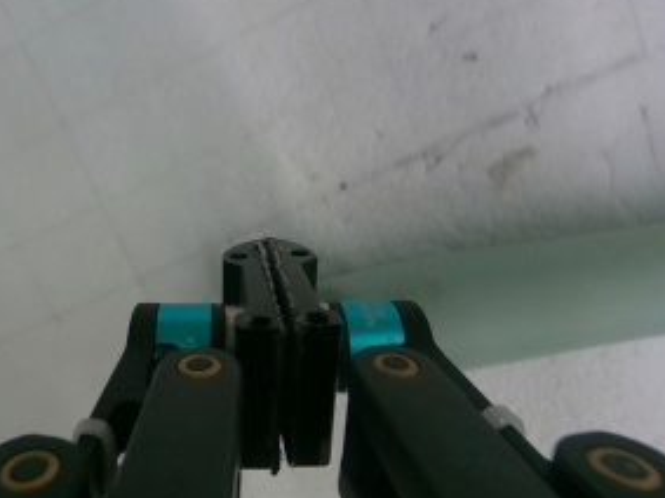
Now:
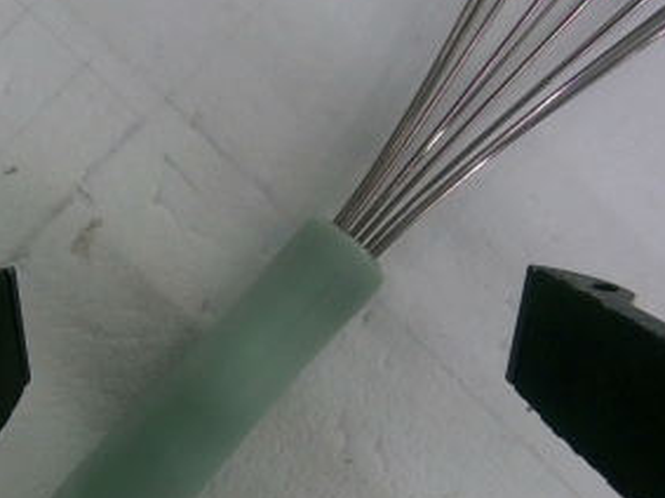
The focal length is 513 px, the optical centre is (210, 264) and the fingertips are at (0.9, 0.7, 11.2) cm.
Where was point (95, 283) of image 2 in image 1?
[494, 216]
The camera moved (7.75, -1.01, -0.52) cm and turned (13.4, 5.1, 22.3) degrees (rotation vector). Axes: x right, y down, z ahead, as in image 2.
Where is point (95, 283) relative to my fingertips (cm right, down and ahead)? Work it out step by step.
In image 1: (494, 216)
Lens distortion: small
Corrected for the turn = (494, 216) rotated by (-13.4, -5.1, -22.3) degrees = (419, 243)
Parallax in x = 419 - 95 = 324 px
Pixels from centre = 419 - 210 = 209 px
Depth = (focal length × move right - pixels from centre × move ahead) / parallax = (513 × 7.75 - 209 × (-0.52)) / 324 = (3975.75 - (-108.68)) / 324 = 4084.43 / 324 = 12.6 cm
Right of the camera = (x - centre x) × depth / focal length = (95 - 210) × 12.6 / 513 = -2.8 cm
Down from the camera = (y - centre y) × depth / focal length = (283 - 264) × 12.6 / 513 = 0.5 cm
Offset = (right, down, depth) - fingertips = (-2.8, 0.5, 12.6) - (0.9, 0.7, 11.2) = (-3.7, -0.2, 1.4) cm
Would the fingertips close on that exact spot? maybe
